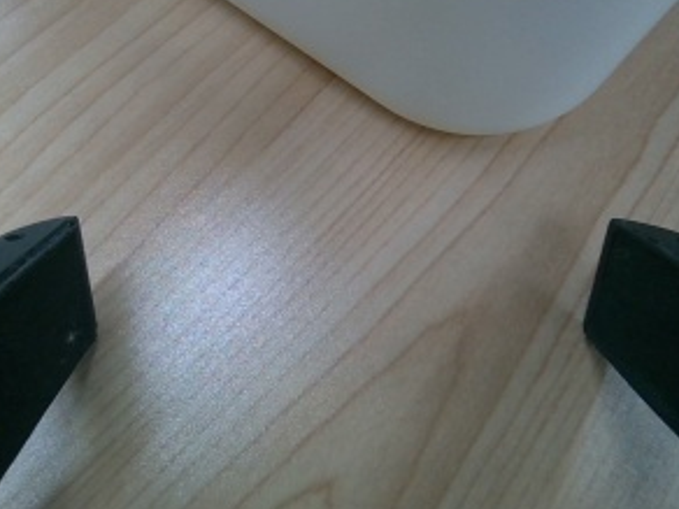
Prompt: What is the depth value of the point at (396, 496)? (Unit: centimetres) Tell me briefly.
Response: The point at (396, 496) sits 8.3 cm from the camera.

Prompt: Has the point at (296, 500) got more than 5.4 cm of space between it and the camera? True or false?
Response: True

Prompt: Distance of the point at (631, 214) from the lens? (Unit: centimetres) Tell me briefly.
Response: The camera is separated from the point at (631, 214) by 10.5 cm.

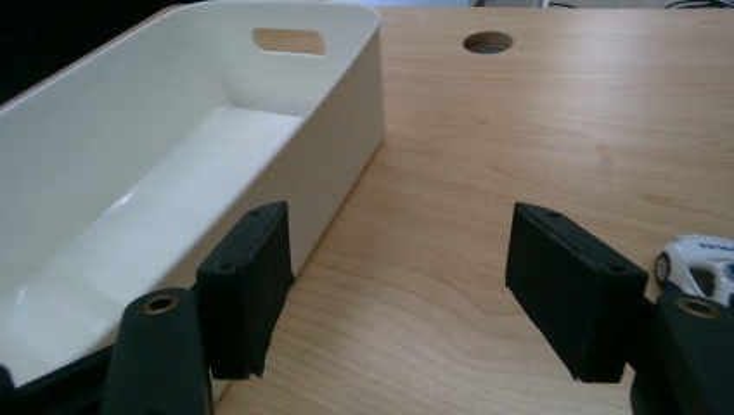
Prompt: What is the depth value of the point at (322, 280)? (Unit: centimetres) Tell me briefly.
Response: The point at (322, 280) sits 22.4 cm from the camera.

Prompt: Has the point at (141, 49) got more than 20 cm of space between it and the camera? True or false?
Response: True

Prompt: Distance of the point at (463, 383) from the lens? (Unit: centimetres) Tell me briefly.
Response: The camera is separated from the point at (463, 383) by 17.6 cm.

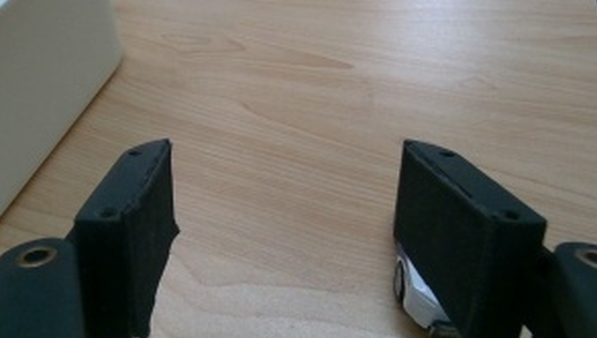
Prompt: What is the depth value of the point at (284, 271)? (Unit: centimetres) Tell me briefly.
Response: The point at (284, 271) sits 19.9 cm from the camera.

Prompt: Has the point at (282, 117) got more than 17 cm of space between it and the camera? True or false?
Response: True

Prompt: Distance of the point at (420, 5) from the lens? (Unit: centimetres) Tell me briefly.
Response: The camera is separated from the point at (420, 5) by 32.9 cm.

